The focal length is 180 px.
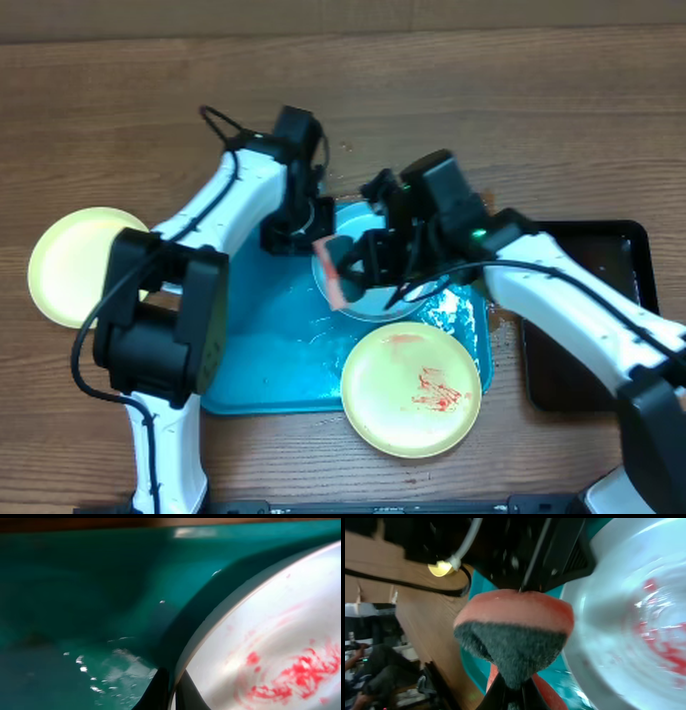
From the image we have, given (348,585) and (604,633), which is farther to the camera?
(348,585)

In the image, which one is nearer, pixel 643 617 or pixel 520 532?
pixel 520 532

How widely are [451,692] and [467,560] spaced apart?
38.6cm

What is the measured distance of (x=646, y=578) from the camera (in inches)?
5.62

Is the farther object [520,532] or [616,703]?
[616,703]

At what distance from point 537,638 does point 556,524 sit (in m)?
0.055

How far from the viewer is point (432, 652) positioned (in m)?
0.470

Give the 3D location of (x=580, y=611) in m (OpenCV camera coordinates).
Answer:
(0.066, -0.002, 0.185)

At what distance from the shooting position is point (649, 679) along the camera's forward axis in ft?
0.476

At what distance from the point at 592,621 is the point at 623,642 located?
0.032 m

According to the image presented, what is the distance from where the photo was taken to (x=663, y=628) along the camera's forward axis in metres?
0.139

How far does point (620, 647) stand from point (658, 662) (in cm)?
2.7

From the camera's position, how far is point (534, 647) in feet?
0.240

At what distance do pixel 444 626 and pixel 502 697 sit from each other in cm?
38.5

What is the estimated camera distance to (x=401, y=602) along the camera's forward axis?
649 millimetres

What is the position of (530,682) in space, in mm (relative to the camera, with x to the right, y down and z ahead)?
(6, 29, 76)

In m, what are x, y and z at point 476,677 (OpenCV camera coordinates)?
(-0.070, 0.114, 0.322)

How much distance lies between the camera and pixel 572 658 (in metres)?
0.193

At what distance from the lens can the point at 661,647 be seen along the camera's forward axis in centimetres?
14.1

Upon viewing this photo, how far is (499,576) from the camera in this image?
11.1 centimetres

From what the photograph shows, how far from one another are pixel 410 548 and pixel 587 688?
0.190m

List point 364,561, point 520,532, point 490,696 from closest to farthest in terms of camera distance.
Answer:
point 490,696 < point 520,532 < point 364,561

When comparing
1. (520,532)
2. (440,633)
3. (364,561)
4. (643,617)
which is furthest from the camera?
(364,561)
